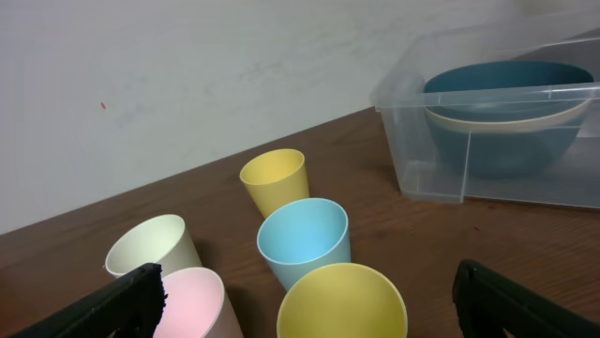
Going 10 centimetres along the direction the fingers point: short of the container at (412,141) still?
yes
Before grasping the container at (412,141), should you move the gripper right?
yes
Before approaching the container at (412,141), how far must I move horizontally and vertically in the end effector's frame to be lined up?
right: 12.2 centimetres; down: 4.8 centimetres
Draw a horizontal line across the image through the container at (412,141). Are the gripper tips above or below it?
below
